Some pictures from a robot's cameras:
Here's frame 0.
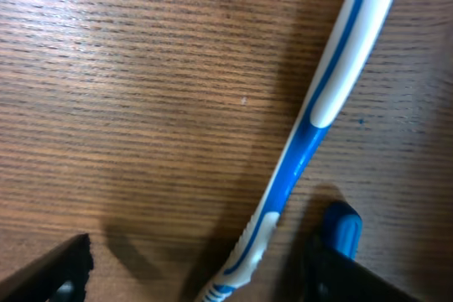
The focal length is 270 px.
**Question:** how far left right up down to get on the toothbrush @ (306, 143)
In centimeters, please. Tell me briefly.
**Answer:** 3 centimetres to the right and 4 centimetres up.

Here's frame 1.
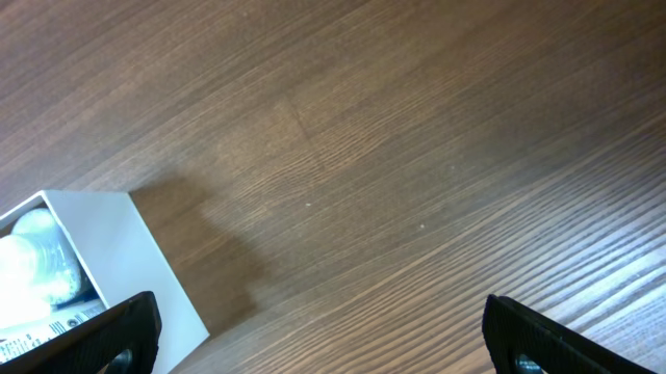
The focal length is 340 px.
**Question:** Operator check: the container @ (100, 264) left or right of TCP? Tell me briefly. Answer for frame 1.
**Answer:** Looks like left.

